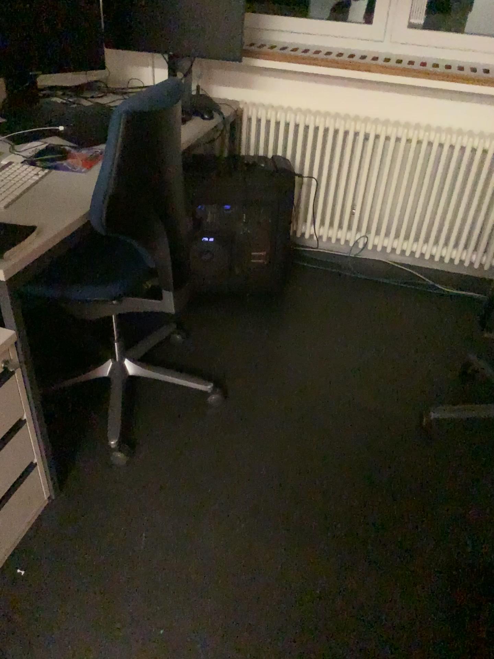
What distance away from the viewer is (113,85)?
229 cm

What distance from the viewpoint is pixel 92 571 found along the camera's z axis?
4.64 feet

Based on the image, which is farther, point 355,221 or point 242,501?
point 355,221

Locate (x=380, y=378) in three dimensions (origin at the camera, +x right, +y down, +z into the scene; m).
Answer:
(0.52, 0.22, 2.12)

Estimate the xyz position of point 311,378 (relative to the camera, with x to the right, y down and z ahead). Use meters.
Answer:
(0.25, 0.22, 2.10)

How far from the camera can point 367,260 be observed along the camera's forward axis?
2.86m

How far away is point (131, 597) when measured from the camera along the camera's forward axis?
4.47 feet

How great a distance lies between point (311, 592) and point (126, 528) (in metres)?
0.53

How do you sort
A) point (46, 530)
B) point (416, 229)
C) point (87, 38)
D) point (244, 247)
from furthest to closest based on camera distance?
point (416, 229)
point (244, 247)
point (87, 38)
point (46, 530)

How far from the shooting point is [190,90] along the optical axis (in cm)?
238

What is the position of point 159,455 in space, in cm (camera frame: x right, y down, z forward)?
(-28, 43, 175)

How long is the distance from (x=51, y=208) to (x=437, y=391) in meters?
1.50

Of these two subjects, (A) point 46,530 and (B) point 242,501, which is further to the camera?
(B) point 242,501

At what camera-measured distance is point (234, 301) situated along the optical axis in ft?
8.29

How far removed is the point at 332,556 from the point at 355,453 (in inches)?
15.6

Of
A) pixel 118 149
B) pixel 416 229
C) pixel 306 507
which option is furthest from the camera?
pixel 416 229

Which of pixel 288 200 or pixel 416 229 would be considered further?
pixel 416 229

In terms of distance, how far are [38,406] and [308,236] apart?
1755 mm

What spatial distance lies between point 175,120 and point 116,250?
1.65 feet

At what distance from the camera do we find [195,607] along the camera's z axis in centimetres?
135

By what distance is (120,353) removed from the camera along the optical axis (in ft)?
6.55

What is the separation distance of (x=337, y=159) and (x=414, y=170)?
36 cm

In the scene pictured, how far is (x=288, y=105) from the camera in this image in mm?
2584
